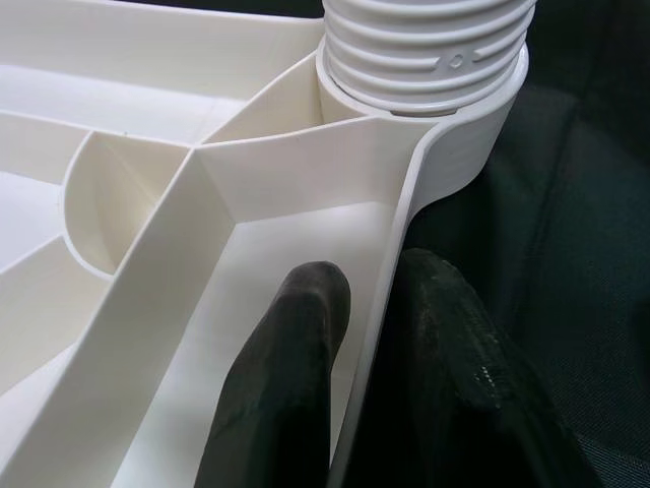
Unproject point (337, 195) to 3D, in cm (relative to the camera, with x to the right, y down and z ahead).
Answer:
(0.4, -1.6, 13.7)

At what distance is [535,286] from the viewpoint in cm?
11.8

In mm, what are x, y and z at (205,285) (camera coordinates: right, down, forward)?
(-40, 14, 139)

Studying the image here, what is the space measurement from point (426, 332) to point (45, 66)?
22.3cm

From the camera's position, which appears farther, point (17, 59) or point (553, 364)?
point (17, 59)

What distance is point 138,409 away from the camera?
0.369 feet

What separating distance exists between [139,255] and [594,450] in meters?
0.123

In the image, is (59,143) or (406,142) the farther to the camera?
(59,143)

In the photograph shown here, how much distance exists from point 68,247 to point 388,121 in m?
0.095

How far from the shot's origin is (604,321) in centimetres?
11.2

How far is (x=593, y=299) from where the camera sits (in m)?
0.115

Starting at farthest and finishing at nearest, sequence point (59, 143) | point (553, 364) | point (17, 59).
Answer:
1. point (17, 59)
2. point (59, 143)
3. point (553, 364)

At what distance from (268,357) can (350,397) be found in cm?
2.0

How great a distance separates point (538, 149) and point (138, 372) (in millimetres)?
144

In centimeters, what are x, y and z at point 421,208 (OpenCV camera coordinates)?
(3.2, -1.1, 13.7)

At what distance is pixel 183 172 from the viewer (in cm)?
12.1

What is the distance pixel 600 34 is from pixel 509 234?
0.360ft

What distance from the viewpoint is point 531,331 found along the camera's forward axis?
11.2 cm

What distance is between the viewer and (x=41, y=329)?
119mm

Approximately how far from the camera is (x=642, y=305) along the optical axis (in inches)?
4.46

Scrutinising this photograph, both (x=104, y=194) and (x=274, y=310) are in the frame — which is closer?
(x=274, y=310)

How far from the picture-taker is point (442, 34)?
86 millimetres

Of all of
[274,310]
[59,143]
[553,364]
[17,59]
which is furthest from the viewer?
[17,59]
